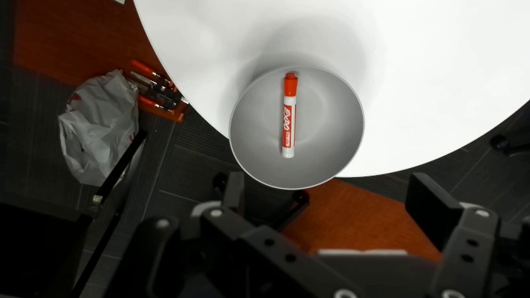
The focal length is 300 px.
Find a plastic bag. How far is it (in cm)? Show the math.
Pixel: (99, 128)
Endpoints: (68, 167), (127, 80)
Size in the image = √((127 − 68)² + (167 − 80)²) = 105 px
Physical size ≈ 34.2 cm
Depth = focal length × physical size ÷ size in the image = 300 × 34.2 ÷ 105 = 97.7 cm
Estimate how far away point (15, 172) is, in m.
1.277
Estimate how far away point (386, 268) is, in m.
0.089
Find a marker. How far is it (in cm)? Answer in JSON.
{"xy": [289, 119], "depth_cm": 41.2}
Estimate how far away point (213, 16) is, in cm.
36.7
